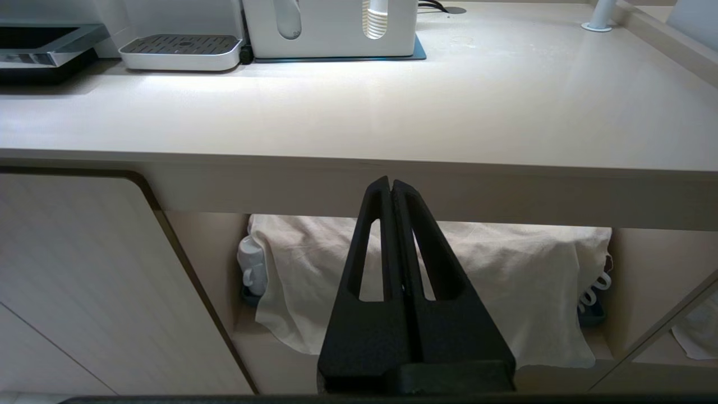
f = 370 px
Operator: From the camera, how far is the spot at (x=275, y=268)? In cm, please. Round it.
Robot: 75 centimetres
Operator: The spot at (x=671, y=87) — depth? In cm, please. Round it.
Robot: 55 centimetres
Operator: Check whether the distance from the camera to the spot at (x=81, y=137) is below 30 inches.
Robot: yes
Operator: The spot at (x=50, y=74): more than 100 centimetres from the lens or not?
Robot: no
